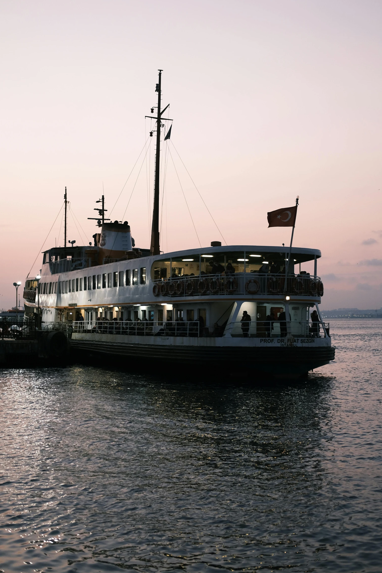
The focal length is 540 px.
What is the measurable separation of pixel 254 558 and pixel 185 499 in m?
2.82

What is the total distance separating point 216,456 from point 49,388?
1575cm

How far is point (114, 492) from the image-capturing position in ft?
39.1

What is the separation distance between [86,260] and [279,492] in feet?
128

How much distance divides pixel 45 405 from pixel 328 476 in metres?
13.6

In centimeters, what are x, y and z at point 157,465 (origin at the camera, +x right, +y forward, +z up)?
(-86, 1400, -461)

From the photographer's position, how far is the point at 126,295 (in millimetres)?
36708

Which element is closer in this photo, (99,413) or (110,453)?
(110,453)

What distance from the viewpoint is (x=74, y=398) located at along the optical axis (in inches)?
980

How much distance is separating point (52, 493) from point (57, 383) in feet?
61.8

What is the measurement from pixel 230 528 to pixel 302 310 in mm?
21912

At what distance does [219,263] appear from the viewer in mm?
32511

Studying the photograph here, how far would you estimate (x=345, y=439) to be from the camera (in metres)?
17.7

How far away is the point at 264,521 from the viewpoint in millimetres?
10517

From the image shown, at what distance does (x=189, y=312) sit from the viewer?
31.8 metres

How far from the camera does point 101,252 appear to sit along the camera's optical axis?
4703cm

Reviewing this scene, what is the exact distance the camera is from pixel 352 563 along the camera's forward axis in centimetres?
890

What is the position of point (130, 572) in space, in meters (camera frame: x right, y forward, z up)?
(-0.95, 8.47, -4.48)

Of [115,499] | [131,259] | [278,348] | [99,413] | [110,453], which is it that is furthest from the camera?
[131,259]

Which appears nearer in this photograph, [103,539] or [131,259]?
[103,539]

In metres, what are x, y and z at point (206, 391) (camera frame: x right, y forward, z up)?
(0.73, 26.26, -5.10)

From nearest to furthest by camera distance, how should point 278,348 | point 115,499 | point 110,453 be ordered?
point 115,499 < point 110,453 < point 278,348
